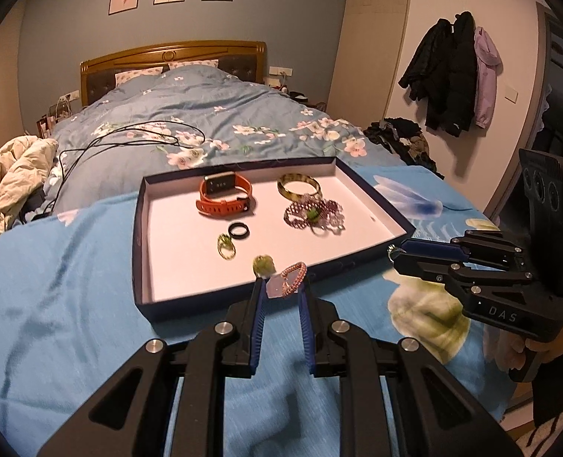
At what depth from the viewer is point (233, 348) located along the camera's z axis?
0.07 metres

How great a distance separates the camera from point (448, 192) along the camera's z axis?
0.42 m

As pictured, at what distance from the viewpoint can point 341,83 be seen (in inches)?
83.87

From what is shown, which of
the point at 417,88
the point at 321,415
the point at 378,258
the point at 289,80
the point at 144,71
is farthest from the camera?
the point at 289,80

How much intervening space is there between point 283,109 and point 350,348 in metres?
1.12

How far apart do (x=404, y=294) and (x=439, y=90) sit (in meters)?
1.53

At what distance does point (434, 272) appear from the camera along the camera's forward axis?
0.13 meters

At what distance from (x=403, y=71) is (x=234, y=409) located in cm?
218.2

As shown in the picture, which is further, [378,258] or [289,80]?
[289,80]

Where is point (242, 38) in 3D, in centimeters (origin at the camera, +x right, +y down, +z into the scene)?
(-37.0, -181.8, 161.2)

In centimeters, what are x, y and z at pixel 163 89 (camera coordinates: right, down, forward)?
(-76.2, -89.9, 113.8)

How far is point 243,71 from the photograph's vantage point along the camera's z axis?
1776 millimetres

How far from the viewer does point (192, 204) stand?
270 millimetres

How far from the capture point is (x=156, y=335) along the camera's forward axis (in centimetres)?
14.8

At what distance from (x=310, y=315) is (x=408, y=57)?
2.13m

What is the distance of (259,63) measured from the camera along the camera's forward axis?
179.0 centimetres

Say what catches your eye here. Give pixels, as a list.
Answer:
- pink beaded ring (293, 278)

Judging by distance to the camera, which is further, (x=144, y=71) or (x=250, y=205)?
(x=144, y=71)
